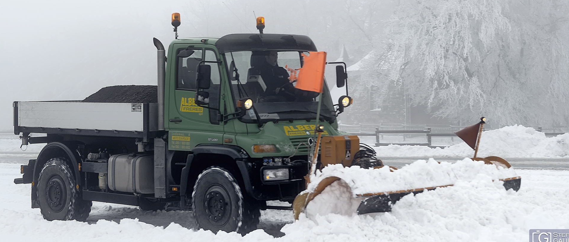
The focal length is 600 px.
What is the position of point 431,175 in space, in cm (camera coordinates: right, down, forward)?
(168, 62, 685)

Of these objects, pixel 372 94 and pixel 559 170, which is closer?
pixel 559 170

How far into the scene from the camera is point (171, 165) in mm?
8080

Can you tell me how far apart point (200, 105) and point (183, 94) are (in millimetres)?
509

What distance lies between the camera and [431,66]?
26351 millimetres

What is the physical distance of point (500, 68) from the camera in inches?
1106

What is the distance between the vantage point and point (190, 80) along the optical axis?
7848mm

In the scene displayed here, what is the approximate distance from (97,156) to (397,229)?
495 centimetres

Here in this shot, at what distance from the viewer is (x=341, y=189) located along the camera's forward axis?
643 cm

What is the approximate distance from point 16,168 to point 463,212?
625 inches

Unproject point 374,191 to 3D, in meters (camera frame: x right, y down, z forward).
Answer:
(0.94, 0.73, 6.22)

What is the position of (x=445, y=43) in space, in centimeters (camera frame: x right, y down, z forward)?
(716, -347, 2674)

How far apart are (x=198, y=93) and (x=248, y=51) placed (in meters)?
0.83

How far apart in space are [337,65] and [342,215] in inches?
101

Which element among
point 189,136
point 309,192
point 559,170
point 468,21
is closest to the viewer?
point 309,192

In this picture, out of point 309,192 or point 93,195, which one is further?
point 93,195

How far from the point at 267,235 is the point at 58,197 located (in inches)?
176

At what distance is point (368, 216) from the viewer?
21.2 ft

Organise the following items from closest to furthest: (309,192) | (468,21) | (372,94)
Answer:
(309,192) < (468,21) < (372,94)

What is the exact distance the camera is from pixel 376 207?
21.1 feet

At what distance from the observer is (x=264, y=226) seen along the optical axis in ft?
28.1

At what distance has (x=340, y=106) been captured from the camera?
8.13 m

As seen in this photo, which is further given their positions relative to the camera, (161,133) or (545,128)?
(545,128)
